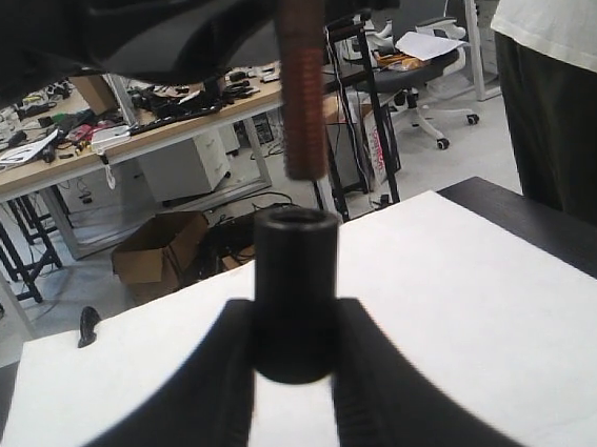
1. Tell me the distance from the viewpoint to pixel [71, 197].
3537 millimeters.
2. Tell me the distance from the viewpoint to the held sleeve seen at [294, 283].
107 millimeters.
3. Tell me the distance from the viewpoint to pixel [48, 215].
3013 millimeters.
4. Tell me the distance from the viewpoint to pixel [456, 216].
681 millimeters.
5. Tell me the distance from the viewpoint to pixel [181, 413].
74 millimeters.
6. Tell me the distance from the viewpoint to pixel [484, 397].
421 millimeters.
